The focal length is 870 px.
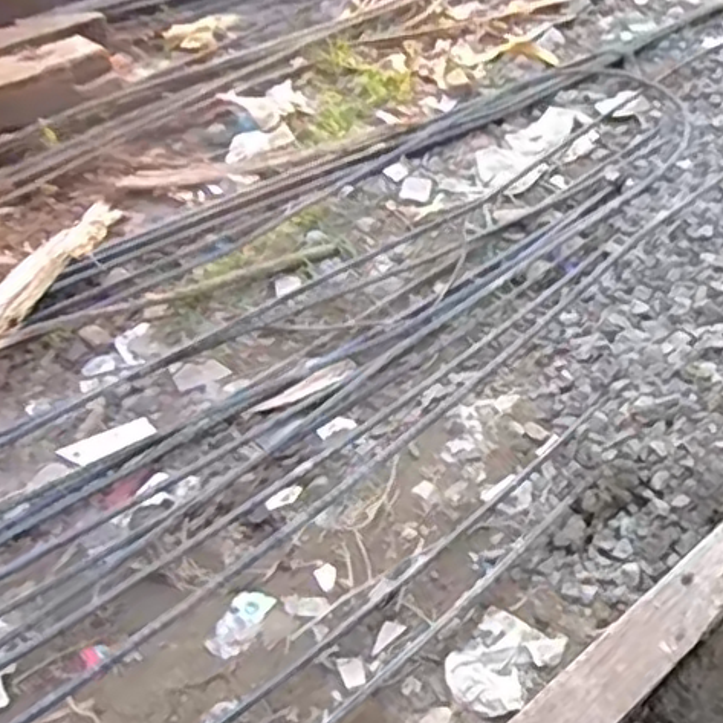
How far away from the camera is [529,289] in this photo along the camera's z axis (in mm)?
1263

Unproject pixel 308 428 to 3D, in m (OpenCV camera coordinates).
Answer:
(-0.067, 0.085, 1.097)

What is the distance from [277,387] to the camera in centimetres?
116.2

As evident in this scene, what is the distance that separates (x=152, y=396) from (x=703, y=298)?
2.425 ft

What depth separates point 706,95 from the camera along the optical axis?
5.204 ft

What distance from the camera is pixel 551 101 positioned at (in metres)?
1.661

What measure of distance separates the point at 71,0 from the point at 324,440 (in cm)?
124.9

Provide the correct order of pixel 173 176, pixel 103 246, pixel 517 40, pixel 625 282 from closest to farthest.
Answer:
1. pixel 625 282
2. pixel 103 246
3. pixel 173 176
4. pixel 517 40

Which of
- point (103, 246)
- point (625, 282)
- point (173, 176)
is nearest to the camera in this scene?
point (625, 282)

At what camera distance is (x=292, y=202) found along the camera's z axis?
57.11 inches

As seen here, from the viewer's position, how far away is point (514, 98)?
1665mm

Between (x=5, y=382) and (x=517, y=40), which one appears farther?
(x=517, y=40)

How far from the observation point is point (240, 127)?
161.1 centimetres

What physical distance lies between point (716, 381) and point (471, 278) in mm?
412

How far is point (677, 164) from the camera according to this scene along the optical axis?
1390mm

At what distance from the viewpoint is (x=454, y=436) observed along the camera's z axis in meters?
1.097

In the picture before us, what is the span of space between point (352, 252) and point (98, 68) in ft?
2.195

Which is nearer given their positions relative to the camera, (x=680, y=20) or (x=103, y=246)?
(x=103, y=246)

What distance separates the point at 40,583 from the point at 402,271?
66.4 cm

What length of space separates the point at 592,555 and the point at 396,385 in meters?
0.344

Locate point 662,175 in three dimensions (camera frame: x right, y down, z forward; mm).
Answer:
(485, -299, 1397)

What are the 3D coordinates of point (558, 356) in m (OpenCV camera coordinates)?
(0.269, -0.006, 1.176)

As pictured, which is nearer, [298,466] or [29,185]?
[298,466]
